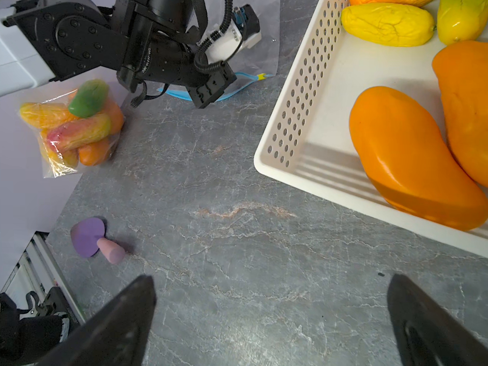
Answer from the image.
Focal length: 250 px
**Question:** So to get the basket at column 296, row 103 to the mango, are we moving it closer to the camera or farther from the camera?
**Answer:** Closer.

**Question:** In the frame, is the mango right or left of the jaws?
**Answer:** Right.

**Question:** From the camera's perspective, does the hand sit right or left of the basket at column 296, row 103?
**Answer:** Left.

